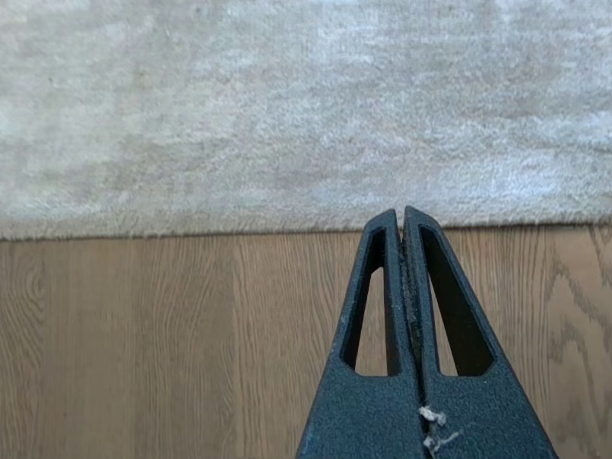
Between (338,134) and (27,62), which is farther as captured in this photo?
(27,62)

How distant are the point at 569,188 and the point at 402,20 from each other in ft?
0.952

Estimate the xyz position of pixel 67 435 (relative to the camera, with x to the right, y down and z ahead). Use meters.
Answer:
(-0.312, 0.271, 0.667)

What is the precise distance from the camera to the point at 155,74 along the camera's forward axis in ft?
2.218

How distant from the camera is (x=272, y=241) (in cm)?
63.2

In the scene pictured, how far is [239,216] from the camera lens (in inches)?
25.03

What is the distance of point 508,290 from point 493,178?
0.137 m

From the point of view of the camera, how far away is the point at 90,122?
0.687m

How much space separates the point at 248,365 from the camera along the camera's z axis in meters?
0.623

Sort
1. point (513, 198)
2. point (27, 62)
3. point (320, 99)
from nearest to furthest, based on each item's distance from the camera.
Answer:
1. point (513, 198)
2. point (320, 99)
3. point (27, 62)

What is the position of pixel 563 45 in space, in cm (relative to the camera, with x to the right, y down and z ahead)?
(31.2, -22.3, 57.6)

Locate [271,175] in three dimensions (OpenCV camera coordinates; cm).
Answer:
(-4.2, -6.7, 63.2)

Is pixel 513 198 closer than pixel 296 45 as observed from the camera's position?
Yes

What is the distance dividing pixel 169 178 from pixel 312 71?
22.9cm

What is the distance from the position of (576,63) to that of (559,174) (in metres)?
0.140

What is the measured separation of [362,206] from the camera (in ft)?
1.982

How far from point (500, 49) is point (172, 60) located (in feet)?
1.373

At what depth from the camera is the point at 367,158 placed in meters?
0.611

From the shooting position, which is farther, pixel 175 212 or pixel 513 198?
pixel 175 212

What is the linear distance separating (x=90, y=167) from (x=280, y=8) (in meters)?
0.322

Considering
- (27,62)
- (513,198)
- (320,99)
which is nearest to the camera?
(513,198)

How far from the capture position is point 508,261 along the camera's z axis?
1.879ft

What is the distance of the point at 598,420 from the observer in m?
0.533
